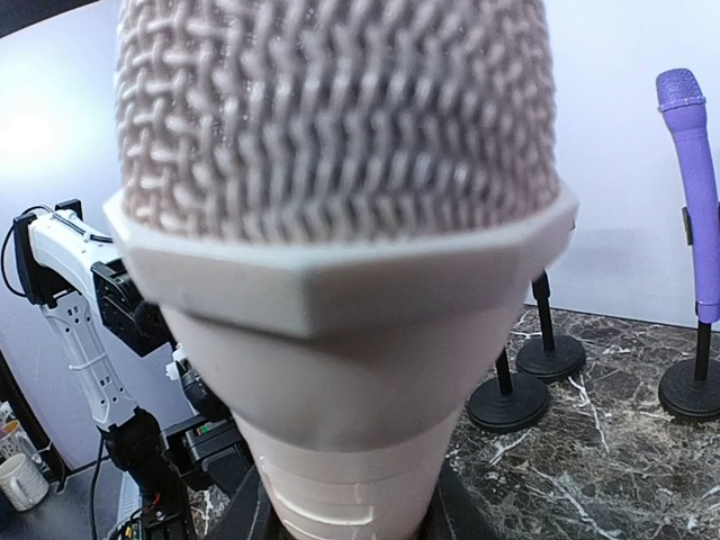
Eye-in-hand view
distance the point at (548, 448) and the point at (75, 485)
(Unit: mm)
roughly 818 mm
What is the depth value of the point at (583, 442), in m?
roughly 0.348 m
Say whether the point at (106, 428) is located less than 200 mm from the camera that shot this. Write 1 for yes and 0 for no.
0
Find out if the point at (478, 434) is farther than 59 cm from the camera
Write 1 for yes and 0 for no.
0
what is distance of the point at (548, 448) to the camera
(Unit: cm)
roughly 36.6 cm
